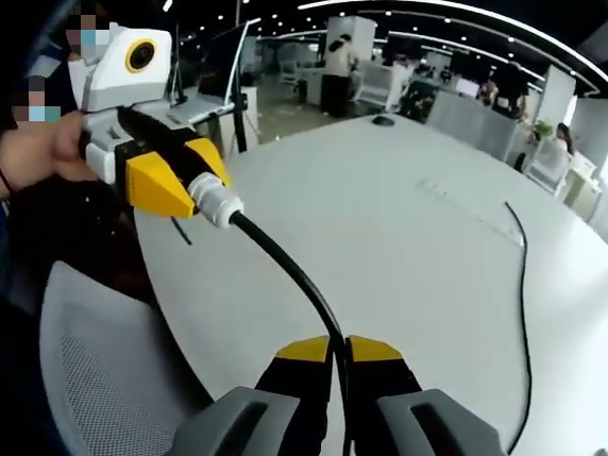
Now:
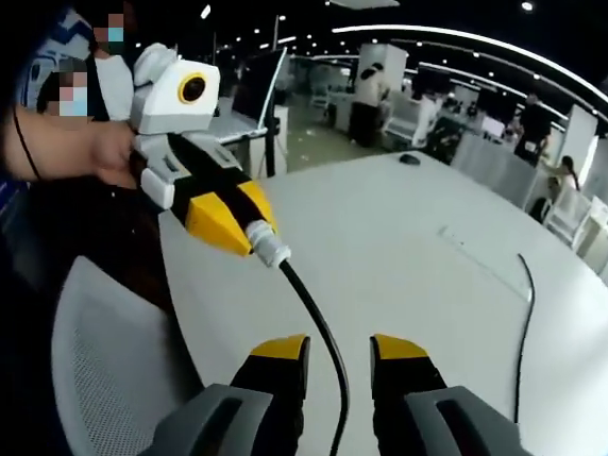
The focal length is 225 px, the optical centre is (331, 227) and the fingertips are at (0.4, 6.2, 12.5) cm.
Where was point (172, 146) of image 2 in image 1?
[120, 118]
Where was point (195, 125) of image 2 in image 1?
[146, 96]
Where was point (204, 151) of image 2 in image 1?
[153, 118]
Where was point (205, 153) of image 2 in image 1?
[154, 119]
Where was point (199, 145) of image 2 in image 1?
[149, 113]
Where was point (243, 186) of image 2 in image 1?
[192, 143]
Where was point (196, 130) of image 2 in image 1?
[148, 100]
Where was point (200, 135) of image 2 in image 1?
[152, 105]
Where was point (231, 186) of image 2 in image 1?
[178, 145]
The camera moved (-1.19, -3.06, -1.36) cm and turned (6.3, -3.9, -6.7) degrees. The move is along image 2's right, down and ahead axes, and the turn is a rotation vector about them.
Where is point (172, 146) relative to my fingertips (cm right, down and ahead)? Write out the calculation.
Same point in image 1: (120, 118)
Lens distortion: too large to triangulate
Estimated depth ≈ 14.4 cm
Right of the camera ≈ -13.2 cm
Down from the camera ≈ -6.8 cm
From the fingertips = (right, down, depth) − fingertips = (-13.2, -6.8, 14.4) − (0.4, 6.2, 12.5) = (-13.6, -13.0, 1.9) cm
Would the fingertips close on that exact spot? no
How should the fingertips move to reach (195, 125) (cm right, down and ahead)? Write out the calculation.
Same point in image 1: (146, 96)
Lens distortion: too large to triangulate
Estimated depth ≈ 16.2 cm
Right of the camera ≈ -12.4 cm
Down from the camera ≈ -9.3 cm
From the fingertips = (right, down, depth) − fingertips = (-12.4, -9.3, 16.2) − (0.4, 6.2, 12.5) = (-12.8, -15.5, 3.7) cm
Would the fingertips close on that exact spot? no
